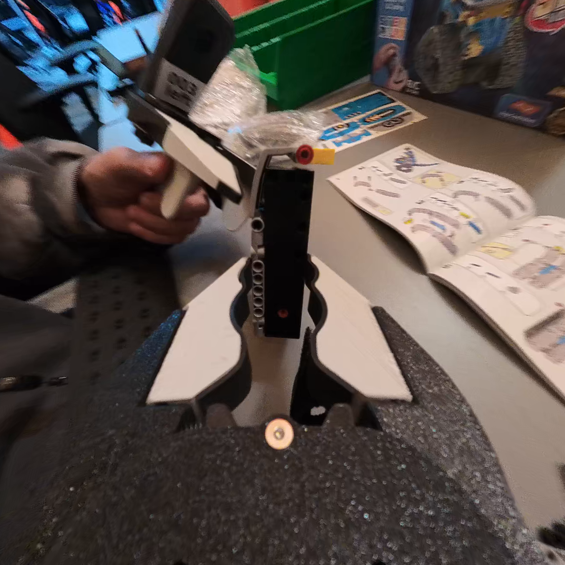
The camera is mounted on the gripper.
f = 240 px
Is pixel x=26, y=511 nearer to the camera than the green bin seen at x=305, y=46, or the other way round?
Pixel x=26, y=511.
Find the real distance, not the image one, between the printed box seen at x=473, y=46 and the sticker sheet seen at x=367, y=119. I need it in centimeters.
13.8 cm.
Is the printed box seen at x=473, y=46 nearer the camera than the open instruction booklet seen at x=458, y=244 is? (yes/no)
No.
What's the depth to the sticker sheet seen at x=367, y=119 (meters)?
0.380 m.
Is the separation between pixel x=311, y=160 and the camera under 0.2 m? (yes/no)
Yes.
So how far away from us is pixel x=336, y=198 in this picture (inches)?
11.7 in.
